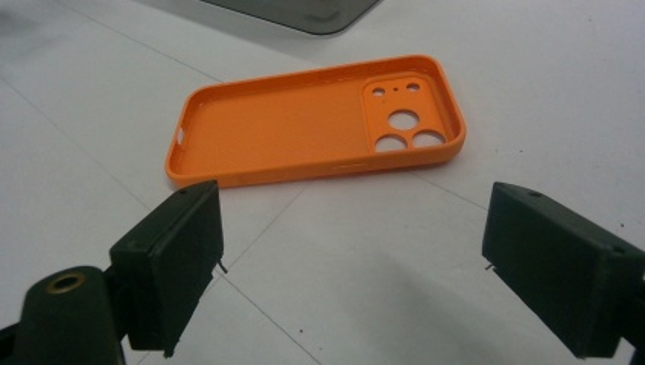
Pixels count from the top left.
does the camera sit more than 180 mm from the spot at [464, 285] nope
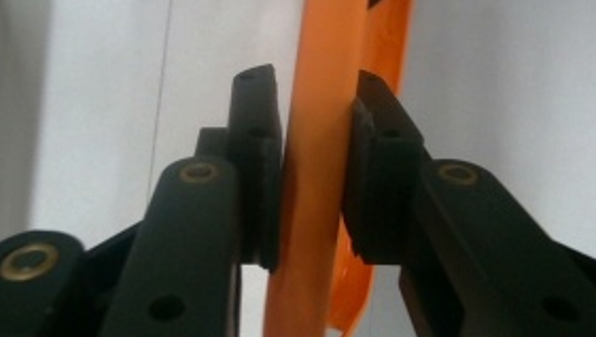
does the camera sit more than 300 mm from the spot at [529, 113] nope
